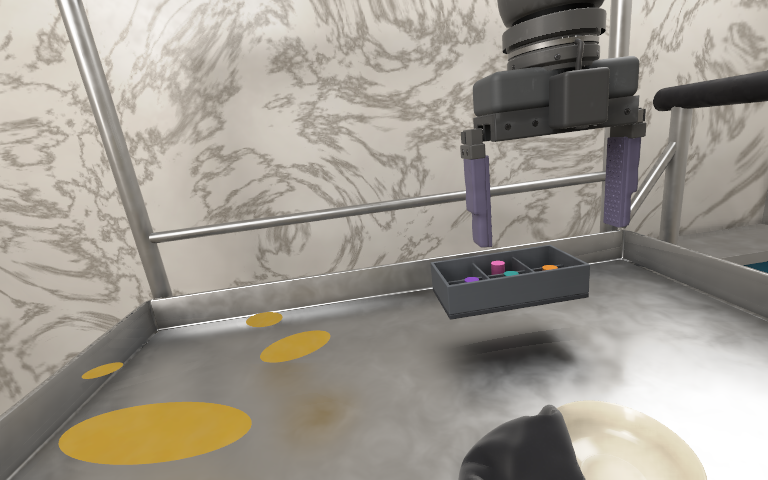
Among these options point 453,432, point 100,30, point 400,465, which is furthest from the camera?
point 100,30

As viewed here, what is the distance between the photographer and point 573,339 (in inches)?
26.63

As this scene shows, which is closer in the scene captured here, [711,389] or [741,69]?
[711,389]

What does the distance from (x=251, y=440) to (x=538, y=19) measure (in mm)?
614

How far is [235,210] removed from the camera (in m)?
1.214

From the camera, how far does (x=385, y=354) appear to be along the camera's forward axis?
70.3 cm

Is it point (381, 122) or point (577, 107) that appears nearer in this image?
point (577, 107)

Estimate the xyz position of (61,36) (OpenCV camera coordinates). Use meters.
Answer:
(-0.934, -0.589, 1.034)

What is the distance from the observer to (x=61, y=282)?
3.997 feet

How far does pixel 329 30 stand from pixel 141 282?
1054mm

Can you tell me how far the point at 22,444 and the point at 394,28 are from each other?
1.271 m

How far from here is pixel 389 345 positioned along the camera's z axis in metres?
0.731

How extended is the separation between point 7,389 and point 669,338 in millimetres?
2028

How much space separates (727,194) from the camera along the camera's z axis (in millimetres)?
1389

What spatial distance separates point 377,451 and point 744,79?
1.022m

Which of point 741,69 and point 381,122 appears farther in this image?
point 741,69

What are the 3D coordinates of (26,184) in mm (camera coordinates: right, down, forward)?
(-1128, -175, 1127)

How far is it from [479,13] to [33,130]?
1.425 meters

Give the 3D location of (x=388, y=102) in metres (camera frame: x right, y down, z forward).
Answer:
(0.015, -0.452, 1.173)

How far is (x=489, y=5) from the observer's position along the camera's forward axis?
3.700 ft

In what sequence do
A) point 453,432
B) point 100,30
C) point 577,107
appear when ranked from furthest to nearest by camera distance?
point 100,30 → point 453,432 → point 577,107

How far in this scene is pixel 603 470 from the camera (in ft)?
1.366

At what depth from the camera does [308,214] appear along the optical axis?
0.912 m
